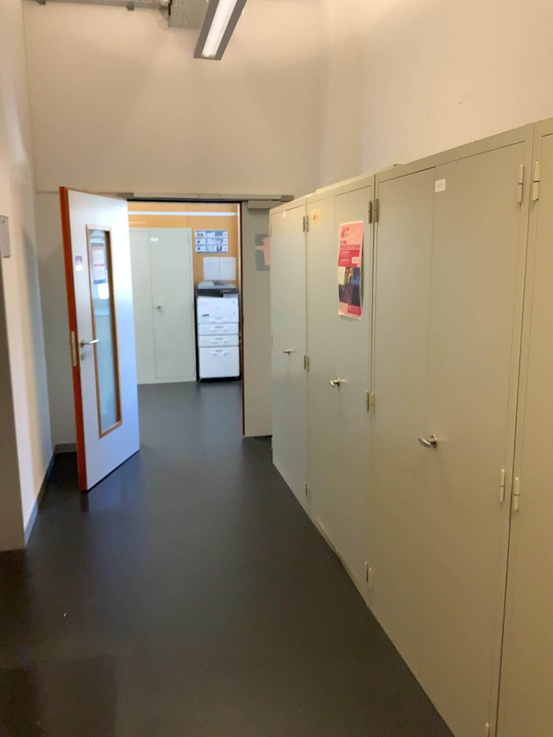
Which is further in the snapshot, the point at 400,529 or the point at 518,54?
the point at 518,54

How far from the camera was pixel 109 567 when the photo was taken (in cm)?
313

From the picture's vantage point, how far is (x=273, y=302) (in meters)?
4.36

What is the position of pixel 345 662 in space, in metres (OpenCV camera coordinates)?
(0.27, 1.18, 2.40)

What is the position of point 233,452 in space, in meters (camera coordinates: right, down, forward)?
(-0.34, 0.74, 4.97)

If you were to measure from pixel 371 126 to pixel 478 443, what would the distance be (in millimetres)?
3291

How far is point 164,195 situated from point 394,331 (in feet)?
9.95

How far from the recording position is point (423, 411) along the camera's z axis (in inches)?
85.2

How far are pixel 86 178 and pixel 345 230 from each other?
270cm

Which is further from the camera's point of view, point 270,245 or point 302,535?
point 270,245

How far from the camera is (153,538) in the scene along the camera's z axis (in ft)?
11.3

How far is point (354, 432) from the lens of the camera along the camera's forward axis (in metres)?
2.89

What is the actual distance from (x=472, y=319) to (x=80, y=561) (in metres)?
2.40

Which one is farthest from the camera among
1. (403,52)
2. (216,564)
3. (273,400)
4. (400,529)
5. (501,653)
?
(273,400)

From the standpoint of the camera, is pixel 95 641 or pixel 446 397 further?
pixel 95 641

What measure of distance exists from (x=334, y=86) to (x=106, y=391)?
9.68 ft

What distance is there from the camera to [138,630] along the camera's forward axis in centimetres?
262

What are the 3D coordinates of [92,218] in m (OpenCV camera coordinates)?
(-1.25, -0.97, 4.20)

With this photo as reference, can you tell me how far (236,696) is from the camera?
2.22 meters

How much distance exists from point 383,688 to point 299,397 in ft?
6.51

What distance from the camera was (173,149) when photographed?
497cm

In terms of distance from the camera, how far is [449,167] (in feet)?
6.16

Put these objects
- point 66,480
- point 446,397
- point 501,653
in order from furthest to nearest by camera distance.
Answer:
1. point 66,480
2. point 446,397
3. point 501,653
